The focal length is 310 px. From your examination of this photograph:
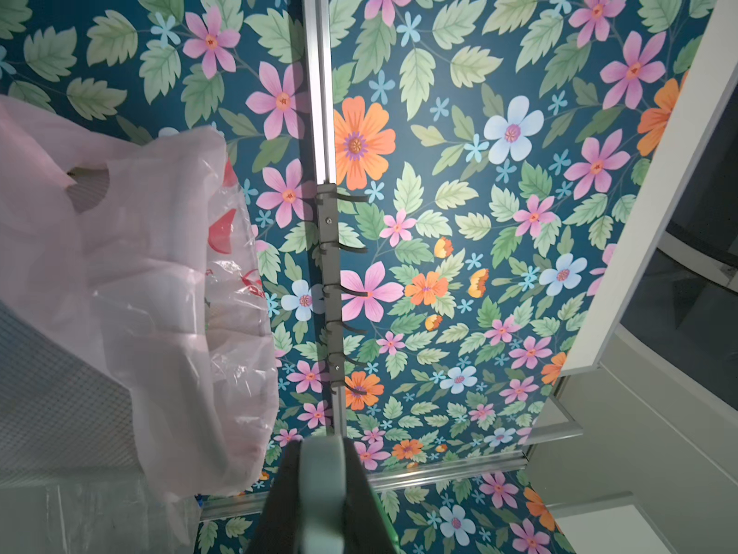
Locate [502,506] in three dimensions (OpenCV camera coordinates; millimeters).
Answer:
(354, 583, 895)

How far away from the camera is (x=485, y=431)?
0.91m

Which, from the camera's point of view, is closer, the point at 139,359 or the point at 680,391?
the point at 139,359

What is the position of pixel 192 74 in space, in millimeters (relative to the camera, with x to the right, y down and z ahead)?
(-229, -246, 373)

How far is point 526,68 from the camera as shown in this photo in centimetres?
47.3

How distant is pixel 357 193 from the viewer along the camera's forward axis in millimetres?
502

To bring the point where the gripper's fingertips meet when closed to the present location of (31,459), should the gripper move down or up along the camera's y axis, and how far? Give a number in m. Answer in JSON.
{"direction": "down", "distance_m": 0.056}

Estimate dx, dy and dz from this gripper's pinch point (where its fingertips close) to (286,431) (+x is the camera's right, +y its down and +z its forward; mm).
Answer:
(-194, 310, 653)

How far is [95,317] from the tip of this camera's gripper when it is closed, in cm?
11.0

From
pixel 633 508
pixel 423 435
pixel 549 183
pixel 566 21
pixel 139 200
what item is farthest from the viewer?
pixel 633 508

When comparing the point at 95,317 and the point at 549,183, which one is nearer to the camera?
the point at 95,317

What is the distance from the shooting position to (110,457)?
0.547 feet

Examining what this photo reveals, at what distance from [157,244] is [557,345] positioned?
83.5 cm

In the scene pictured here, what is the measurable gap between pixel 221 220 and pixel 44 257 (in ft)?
0.72

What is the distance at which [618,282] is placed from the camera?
859 mm

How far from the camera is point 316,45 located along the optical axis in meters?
0.38

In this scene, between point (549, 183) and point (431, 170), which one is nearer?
point (431, 170)

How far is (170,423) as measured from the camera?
13.9cm

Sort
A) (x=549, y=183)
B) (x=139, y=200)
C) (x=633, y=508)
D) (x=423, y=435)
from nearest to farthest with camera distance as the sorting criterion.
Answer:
(x=139, y=200) < (x=549, y=183) < (x=423, y=435) < (x=633, y=508)

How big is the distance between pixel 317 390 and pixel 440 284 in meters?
0.35

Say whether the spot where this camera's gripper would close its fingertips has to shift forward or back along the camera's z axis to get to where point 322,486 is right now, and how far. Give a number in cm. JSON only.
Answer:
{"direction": "back", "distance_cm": 2.5}

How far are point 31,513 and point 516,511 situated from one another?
1.03 m

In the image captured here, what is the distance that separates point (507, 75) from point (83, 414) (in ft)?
1.91

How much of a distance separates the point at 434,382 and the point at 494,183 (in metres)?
0.44

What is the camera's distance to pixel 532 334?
0.74 m

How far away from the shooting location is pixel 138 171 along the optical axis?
15.7 cm

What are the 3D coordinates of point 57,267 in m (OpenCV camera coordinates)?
(-0.138, -0.004, 0.117)
